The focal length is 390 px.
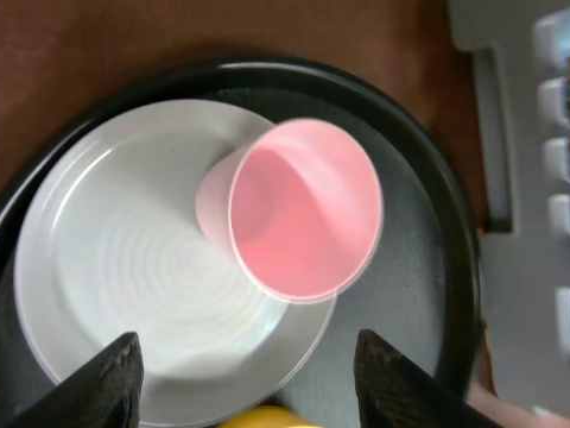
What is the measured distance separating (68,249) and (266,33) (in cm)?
17.9

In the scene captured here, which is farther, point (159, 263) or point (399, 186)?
point (399, 186)

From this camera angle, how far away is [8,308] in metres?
0.190

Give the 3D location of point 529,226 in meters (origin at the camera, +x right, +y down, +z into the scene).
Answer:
(0.185, 0.009, 0.308)

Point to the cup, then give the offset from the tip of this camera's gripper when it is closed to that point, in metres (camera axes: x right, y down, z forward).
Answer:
(301, 208), offset (0.018, -0.037, 0.123)

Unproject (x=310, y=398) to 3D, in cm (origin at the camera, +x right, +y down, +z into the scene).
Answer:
(1.8, 13.5, 28.3)

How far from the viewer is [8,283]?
0.617 feet

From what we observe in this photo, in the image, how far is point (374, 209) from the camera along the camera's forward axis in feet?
0.601

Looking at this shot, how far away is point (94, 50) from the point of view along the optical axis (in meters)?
0.205

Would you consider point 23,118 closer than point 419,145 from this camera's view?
Yes

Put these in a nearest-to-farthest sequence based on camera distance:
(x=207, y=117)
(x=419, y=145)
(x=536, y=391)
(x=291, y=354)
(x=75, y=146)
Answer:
(x=75, y=146)
(x=207, y=117)
(x=291, y=354)
(x=419, y=145)
(x=536, y=391)

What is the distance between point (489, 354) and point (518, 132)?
20.2cm

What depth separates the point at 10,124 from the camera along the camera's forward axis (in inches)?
7.43

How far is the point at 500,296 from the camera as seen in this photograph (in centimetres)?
34.3

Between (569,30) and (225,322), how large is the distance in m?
0.287

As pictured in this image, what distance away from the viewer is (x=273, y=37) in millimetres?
252

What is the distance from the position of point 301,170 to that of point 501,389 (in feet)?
1.002

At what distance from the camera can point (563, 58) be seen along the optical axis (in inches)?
10.47
